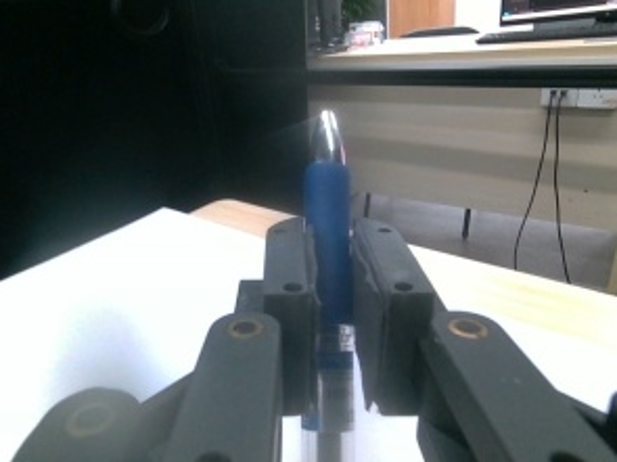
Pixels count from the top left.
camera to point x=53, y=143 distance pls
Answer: 1.035 metres
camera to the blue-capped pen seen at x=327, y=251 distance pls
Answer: 0.093 metres
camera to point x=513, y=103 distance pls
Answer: 1.310 metres
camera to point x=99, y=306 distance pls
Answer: 0.408 metres
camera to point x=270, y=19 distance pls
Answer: 1.219 metres
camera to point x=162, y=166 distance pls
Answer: 1.291 metres
